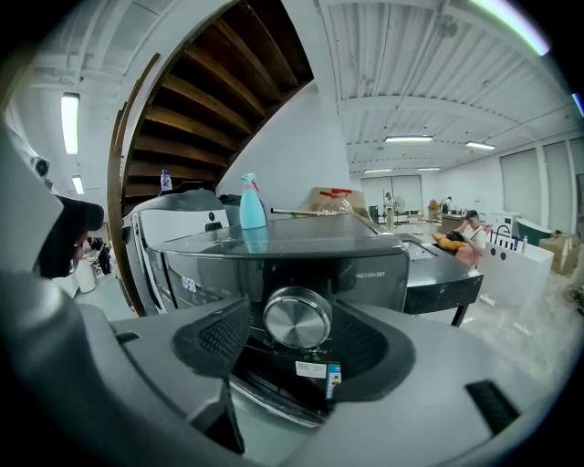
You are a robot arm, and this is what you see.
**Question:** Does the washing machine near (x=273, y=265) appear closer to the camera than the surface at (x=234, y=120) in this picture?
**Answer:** Yes.

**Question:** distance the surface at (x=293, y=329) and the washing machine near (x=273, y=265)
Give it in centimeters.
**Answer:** They're about 6.4 cm apart.

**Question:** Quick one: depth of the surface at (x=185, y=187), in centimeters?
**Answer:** Looks like 66.7 cm.

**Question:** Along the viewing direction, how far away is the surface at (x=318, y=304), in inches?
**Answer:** Approximately 4.2 in.

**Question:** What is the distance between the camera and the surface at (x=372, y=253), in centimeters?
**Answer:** That's 10.8 cm.

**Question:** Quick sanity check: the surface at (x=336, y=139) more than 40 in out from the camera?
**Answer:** Yes.

